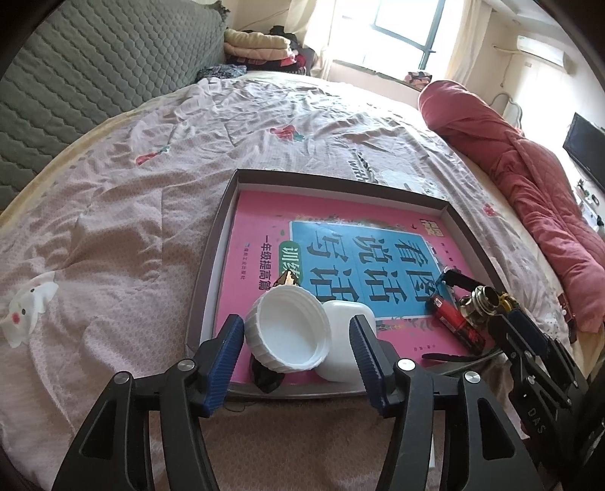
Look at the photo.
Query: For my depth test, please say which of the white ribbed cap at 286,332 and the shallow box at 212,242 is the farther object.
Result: the shallow box
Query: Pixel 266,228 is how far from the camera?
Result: roughly 9.0in
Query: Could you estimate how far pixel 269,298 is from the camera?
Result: roughly 5.1in
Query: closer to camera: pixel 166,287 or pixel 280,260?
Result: pixel 166,287
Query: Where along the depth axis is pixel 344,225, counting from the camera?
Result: roughly 9.9in
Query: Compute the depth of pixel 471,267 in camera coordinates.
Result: roughly 9.5in
